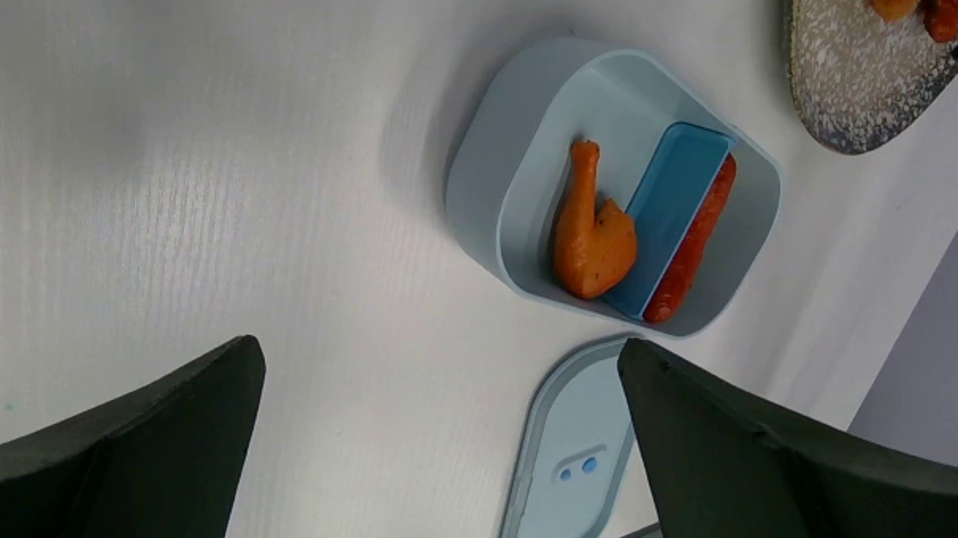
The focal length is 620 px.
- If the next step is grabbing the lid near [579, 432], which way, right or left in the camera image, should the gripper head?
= right
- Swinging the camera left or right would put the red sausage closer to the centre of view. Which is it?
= right
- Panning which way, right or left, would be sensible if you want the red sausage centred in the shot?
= right
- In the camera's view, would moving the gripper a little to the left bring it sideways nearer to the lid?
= no
